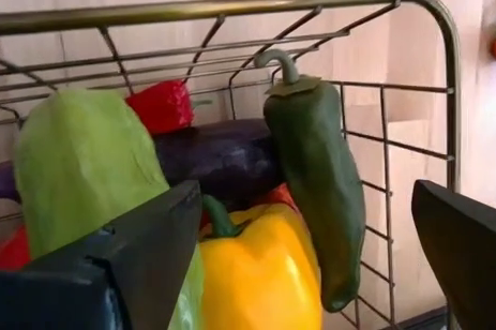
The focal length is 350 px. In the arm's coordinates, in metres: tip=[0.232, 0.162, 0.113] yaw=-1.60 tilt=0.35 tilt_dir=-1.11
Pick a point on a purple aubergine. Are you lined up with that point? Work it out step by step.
Purple aubergine: pixel (210, 159)
Where the gripper would land: (251, 141)
Error right in the picture ≈ -0.023 m
Error up in the picture ≈ -0.009 m
Picture right, in the arm's axes = (cos(yaw), sin(yaw)) = (cos(-1.60), sin(-1.60)) = (-0.029, -1.000)
Picture up, in the arm's axes = (-sin(yaw), cos(yaw)) = (1.000, -0.029)
Move = error right · picture right + error up · picture up = -0.023 · (-0.029, -1.000) + (-0.009) · (1.000, -0.029) = (-0.008, 0.023) m
Target = tip + move = (0.232, 0.162) + (-0.008, 0.023) = (0.224, 0.185) m
Distance to move = √((-0.008)² + 0.023²) = 0.024 m
Lined up (within 0.02 m)? 0.024 ≥ 0.02, so no
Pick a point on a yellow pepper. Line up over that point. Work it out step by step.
Yellow pepper: pixel (258, 276)
Where the gripper would land: (251, 141)
Error right in the picture ≈ -0.010 m (as if seen from straight overhead; perspective puts the point's pixel right of the landing spot)
Error up in the picture ≈ -0.047 m
Picture right, in the arm's axes = (cos(yaw), sin(yaw)) = (cos(-1.60), sin(-1.60)) = (-0.029, -1.000)
Picture up, in the arm's axes = (-sin(yaw), cos(yaw)) = (1.000, -0.029)
Move = error right · picture right + error up · picture up = -0.010 · (-0.029, -1.000) + (-0.047) · (1.000, -0.029) = (-0.047, 0.011) m
Target = tip + move = (0.232, 0.162) + (-0.047, 0.011) = (0.185, 0.173) m
Distance to move = √((-0.047)² + 0.011²) = 0.048 m
Lined up before moving (within 0.02 m)? 0.048 ≥ 0.02, so no
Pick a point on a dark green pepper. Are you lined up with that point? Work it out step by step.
Dark green pepper: pixel (315, 176)
Where the gripper would land: (251, 141)
Error right in the picture ≈ 0.021 m
Error up in the picture ≈ -0.009 m
Picture right, in the arm's axes = (cos(yaw), sin(yaw)) = (cos(-1.60), sin(-1.60)) = (-0.029, -1.000)
Picture up, in the arm's axes = (-sin(yaw), cos(yaw)) = (1.000, -0.029)
Move = error right · picture right + error up · picture up = 0.021 · (-0.029, -1.000) + (-0.009) · (1.000, -0.029) = (-0.010, -0.021) m
Target = tip + move = (0.232, 0.162) + (-0.010, -0.021) = (0.222, 0.141) m
Distance to move = √((-0.010)² + (-0.021)²) = 0.023 m
Lined up (within 0.02 m)? 0.023 ≥ 0.02, so no
